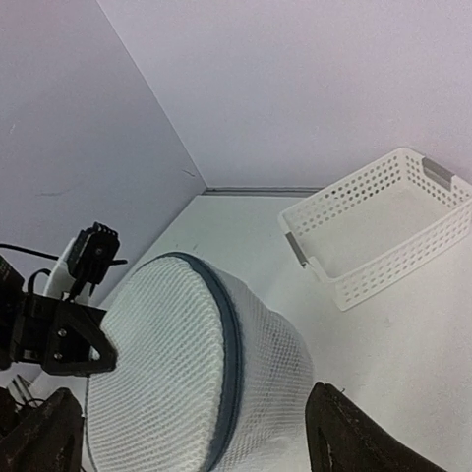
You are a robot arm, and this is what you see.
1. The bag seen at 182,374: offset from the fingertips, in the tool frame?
Left 0.006 metres / down 0.048 metres / forward 0.054 metres
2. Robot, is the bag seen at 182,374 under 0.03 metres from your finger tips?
No
